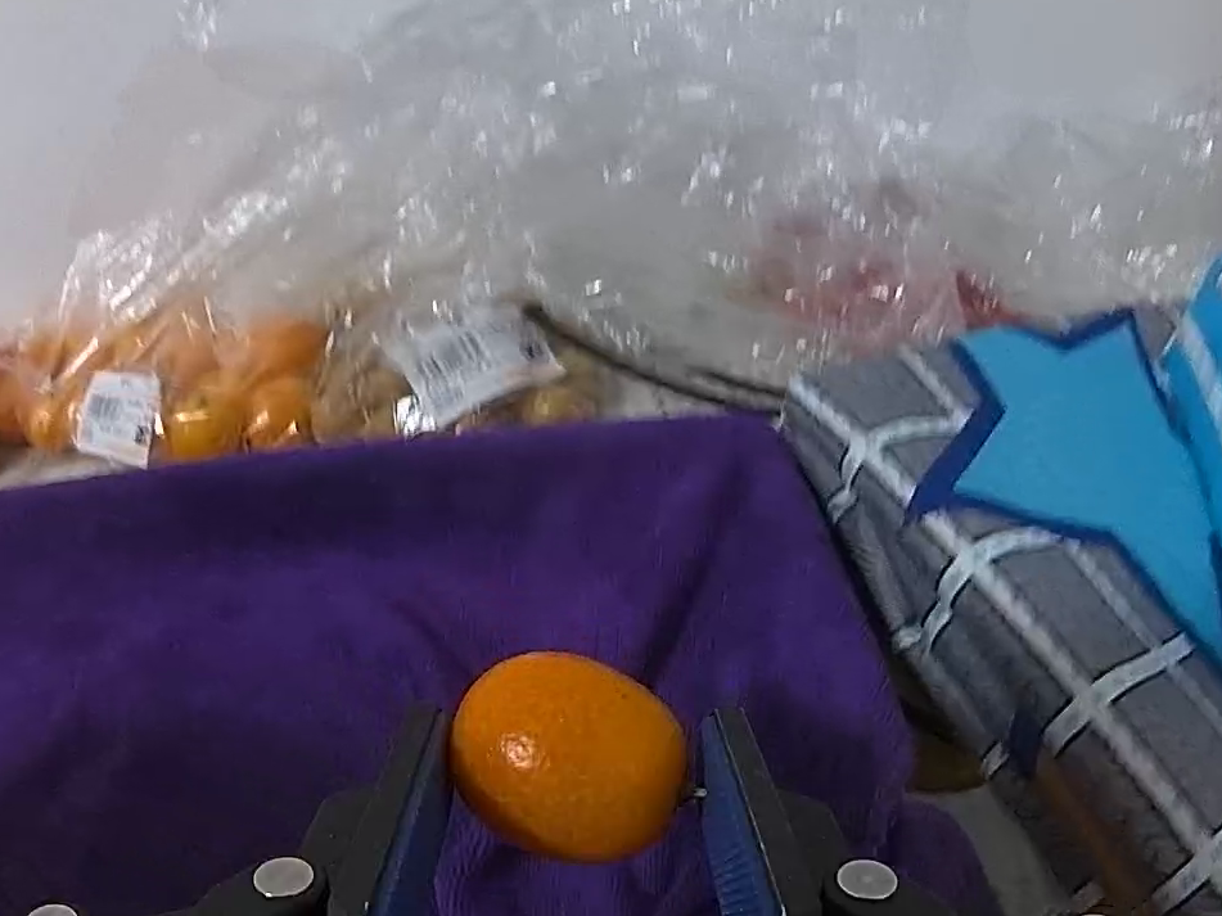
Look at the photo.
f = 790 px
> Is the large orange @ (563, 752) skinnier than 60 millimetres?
yes
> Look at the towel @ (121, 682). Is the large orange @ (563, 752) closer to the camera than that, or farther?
closer
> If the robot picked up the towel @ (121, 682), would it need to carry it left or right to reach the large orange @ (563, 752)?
right
